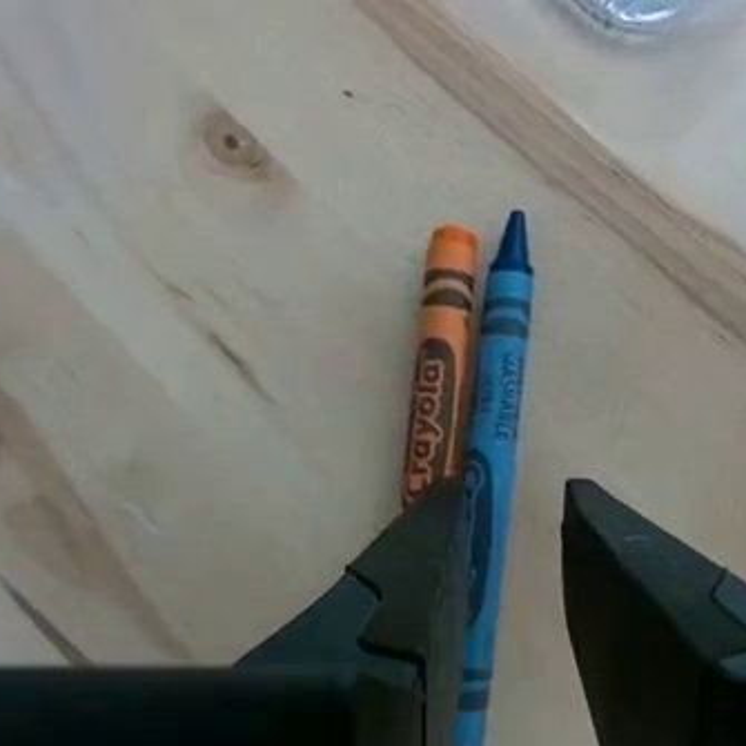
In the end effector frame, what up/down move lines me up with the orange crayon at column 439, row 368? Answer in a sentence.
Answer:
That's 1.7 cm up, gripper frame.
How close are the fingertips to the blue crayon at column 493, row 468, distance-wise? Answer in a sentence.
Answer:
I'd put it at 1.3 cm.
Looking at the image, how far left or right of the fingertips is the orange crayon at column 439, row 368? Tell me briefly.
Answer:
1.3 cm left, more or less.
Tell me how much farther the gripper must advance to line up with the orange crayon at column 439, row 368. Tell me briefly.
Answer:
Approx. 2.1 cm.
